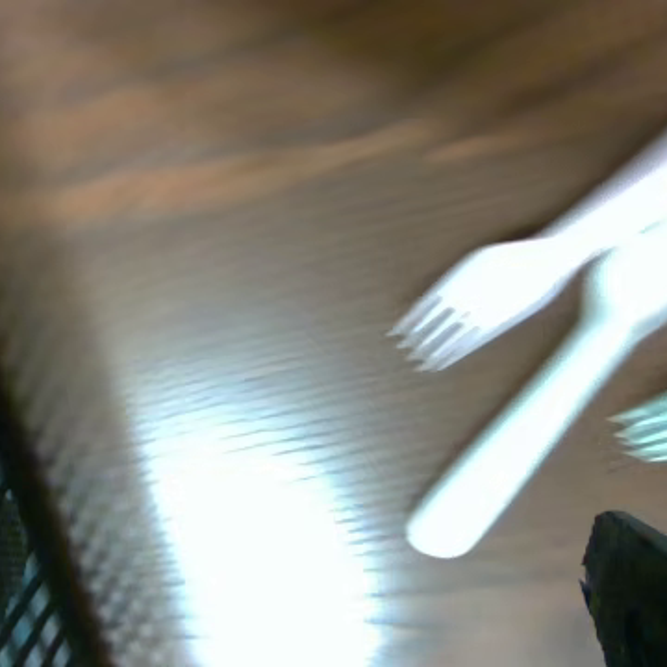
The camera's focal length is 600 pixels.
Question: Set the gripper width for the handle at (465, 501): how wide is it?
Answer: About 24mm

